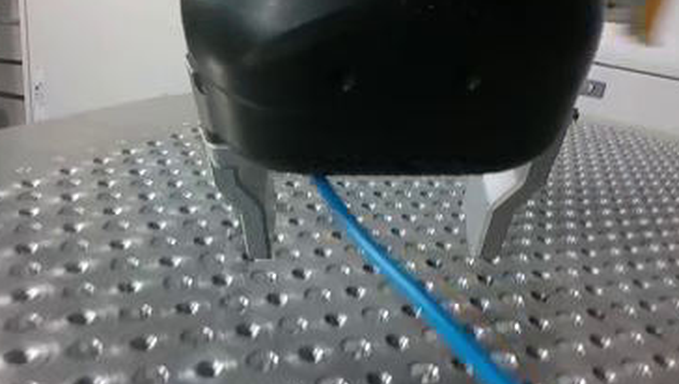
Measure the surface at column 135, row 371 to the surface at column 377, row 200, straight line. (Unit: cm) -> about 16.0 cm
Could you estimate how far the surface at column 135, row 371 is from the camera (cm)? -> about 13.7 cm
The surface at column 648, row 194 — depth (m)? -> about 0.368 m
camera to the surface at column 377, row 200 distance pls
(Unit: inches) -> about 10.9 in
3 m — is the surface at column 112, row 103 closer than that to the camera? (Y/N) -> Y
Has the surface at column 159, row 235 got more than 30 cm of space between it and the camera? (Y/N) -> N
